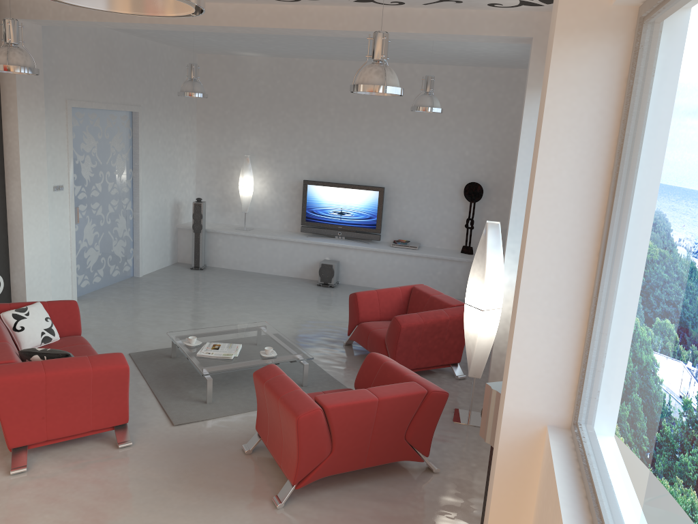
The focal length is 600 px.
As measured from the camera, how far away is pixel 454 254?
9.47 meters

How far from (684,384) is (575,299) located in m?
1.22

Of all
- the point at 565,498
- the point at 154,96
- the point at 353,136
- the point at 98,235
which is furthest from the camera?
the point at 353,136

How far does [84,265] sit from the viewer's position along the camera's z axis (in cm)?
815

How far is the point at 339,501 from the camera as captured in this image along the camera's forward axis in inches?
161

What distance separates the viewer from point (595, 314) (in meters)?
2.55

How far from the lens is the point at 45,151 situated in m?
6.79

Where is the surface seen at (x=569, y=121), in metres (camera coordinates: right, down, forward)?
(0.91, -0.58, 2.49)

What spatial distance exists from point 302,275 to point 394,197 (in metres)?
1.98

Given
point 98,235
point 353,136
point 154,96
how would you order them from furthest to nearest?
point 353,136, point 154,96, point 98,235

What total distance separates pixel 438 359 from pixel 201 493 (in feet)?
9.62

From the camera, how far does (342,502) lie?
4.08 meters

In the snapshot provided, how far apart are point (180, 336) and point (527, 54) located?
5.35 metres

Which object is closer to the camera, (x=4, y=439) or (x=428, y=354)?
(x=4, y=439)

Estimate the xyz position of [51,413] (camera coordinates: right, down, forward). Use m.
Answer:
(-2.11, 1.08, 4.29)

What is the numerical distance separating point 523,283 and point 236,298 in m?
6.35

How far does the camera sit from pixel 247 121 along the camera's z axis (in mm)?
10253

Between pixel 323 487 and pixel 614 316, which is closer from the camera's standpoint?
pixel 614 316

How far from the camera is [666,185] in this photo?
1.78 meters

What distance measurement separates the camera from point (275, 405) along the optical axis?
13.5 ft

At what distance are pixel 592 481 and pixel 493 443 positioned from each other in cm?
115

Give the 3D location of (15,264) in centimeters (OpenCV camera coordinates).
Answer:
(-371, 3, 672)

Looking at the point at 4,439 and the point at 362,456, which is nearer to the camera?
the point at 362,456
